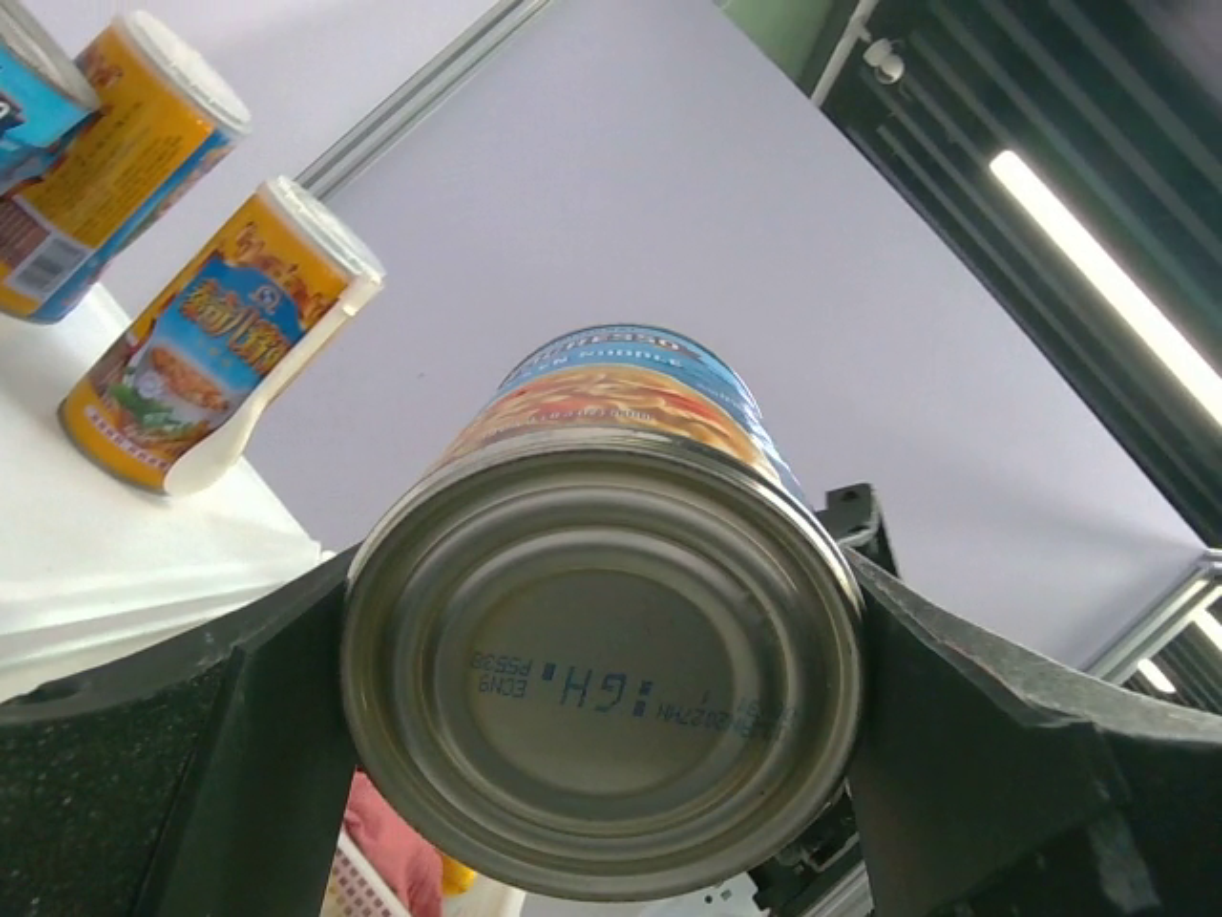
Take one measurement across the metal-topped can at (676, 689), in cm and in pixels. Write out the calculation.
Actual size: about 7.8 cm
Opposite edges: (430, 472), (817, 814)
Size in the image = sqrt((817 - 430)^2 + (814 - 472)^2) = 516 px
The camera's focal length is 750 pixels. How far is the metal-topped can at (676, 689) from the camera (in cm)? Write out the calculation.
Distance = focal length * actual size / size in the image = 750 * 7.8 / 516 = 11.3 cm
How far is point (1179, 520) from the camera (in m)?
0.860
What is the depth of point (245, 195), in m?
0.813
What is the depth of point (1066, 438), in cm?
85.9
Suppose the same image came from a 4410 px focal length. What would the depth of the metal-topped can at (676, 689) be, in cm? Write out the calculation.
Distance = focal length * actual size / size in the image = 4410 * 7.8 / 516 = 66.7 cm
